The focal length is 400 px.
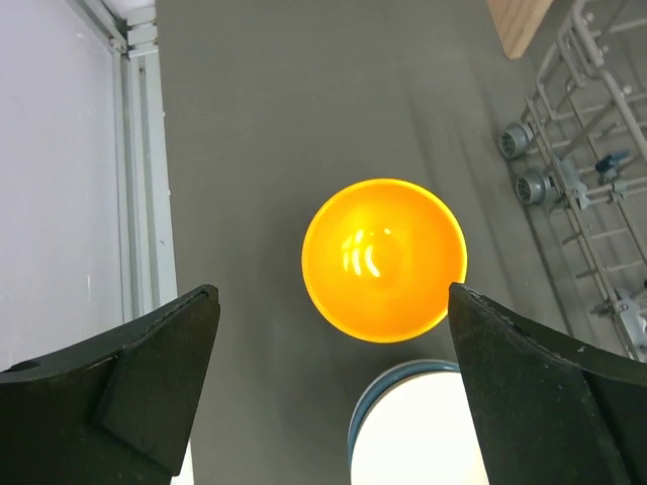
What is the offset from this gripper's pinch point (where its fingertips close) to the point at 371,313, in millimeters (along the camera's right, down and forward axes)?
(30, 32, 138)

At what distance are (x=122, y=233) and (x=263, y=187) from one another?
0.579 feet

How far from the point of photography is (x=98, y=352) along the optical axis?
0.084 meters

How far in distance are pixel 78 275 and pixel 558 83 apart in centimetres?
51.1

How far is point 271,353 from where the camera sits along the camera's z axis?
0.359 m

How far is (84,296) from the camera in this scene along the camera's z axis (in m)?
0.383

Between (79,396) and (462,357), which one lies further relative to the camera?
(462,357)

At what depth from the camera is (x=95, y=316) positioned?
392 millimetres

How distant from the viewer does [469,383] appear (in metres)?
0.125

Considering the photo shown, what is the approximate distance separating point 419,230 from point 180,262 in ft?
0.777

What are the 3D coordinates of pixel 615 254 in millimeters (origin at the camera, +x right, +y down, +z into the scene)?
(256, 10, 349)

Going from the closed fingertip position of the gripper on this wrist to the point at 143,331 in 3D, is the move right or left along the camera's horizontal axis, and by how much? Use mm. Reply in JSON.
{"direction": "left", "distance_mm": 47}

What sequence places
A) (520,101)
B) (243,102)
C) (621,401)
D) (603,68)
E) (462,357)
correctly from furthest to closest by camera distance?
(243,102) → (520,101) → (603,68) → (462,357) → (621,401)

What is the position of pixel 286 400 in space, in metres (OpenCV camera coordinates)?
(-0.037, 0.139, 0.348)

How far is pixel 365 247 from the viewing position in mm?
299

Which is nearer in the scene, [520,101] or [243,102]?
[520,101]

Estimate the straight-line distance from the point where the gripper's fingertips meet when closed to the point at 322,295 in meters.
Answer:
0.130

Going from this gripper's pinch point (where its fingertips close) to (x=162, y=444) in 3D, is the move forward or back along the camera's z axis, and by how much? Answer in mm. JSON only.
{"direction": "back", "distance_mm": 47}

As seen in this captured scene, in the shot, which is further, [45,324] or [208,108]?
[208,108]

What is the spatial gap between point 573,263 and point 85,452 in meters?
0.385

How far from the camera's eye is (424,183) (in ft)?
1.255

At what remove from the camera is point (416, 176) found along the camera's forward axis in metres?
0.385

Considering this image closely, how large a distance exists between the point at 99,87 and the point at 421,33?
0.381 m

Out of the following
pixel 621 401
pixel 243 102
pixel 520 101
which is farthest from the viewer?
pixel 243 102

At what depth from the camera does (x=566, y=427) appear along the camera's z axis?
73 millimetres

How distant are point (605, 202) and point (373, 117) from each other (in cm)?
23.3

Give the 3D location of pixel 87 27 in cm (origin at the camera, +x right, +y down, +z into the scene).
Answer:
(-29.1, -25.9, 47.0)
